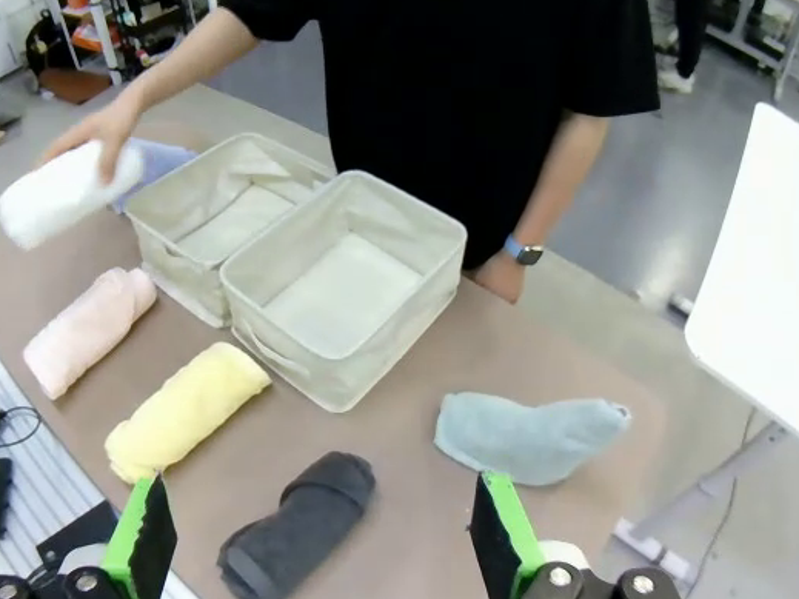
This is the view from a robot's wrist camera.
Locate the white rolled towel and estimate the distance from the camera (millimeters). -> (56, 196), 638 mm
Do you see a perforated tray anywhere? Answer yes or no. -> No
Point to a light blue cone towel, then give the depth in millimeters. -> (528, 436), 577 mm
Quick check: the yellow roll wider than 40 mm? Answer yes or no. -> Yes
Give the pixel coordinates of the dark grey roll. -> (294, 525)
